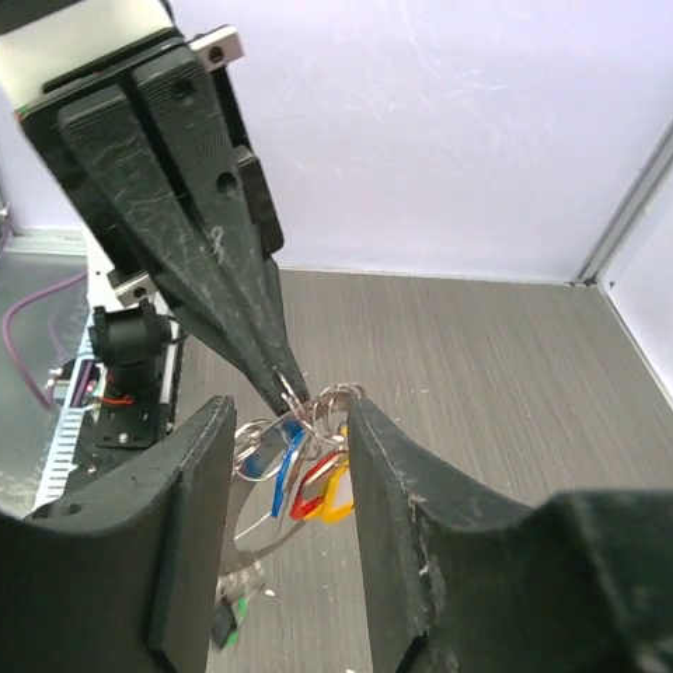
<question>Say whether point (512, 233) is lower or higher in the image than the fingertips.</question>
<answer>higher</answer>
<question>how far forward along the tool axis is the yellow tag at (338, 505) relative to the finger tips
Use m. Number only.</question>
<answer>0.008</answer>
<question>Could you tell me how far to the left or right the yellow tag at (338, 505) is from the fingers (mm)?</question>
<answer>right 18</answer>
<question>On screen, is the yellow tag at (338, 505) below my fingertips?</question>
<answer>yes</answer>
